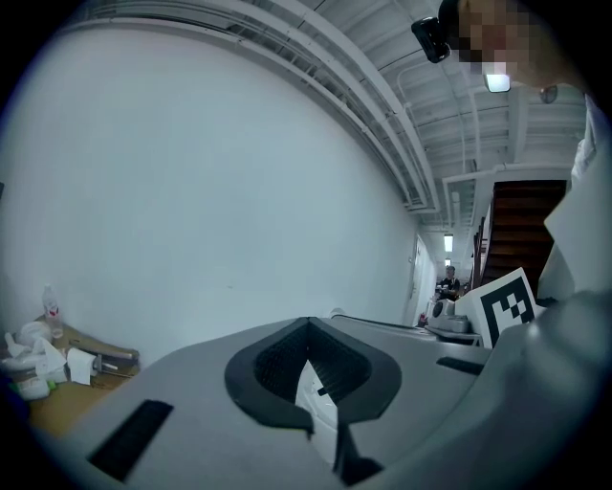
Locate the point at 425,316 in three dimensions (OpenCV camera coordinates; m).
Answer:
(3.233, 1.900, 3.017)

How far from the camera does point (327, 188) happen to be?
37.00 inches

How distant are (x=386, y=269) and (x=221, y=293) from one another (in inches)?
62.33

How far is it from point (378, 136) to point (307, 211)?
3.805 feet

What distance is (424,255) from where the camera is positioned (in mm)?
2705

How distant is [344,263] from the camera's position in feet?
3.431

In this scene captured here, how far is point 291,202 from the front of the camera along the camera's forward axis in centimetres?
77.9

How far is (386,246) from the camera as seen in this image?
4.862ft

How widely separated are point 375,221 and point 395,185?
0.895m

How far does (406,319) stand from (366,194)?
2.370 metres

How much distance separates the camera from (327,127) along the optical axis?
0.951 meters

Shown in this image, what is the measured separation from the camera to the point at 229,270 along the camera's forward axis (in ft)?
1.959

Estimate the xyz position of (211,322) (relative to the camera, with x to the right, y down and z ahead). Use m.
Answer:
(-0.420, 0.346, 0.538)

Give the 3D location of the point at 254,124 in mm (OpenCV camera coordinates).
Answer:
(-277, -666, 631)

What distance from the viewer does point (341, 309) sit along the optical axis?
96.6cm

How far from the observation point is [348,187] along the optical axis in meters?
1.075

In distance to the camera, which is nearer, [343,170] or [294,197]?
[294,197]

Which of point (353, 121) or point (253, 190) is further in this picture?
point (353, 121)

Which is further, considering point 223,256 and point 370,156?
point 370,156

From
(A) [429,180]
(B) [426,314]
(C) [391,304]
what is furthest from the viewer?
(B) [426,314]

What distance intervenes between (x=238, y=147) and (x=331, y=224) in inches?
27.89

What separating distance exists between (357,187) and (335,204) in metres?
0.353

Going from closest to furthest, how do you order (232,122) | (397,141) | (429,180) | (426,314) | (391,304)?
(232,122) → (397,141) → (429,180) → (391,304) → (426,314)
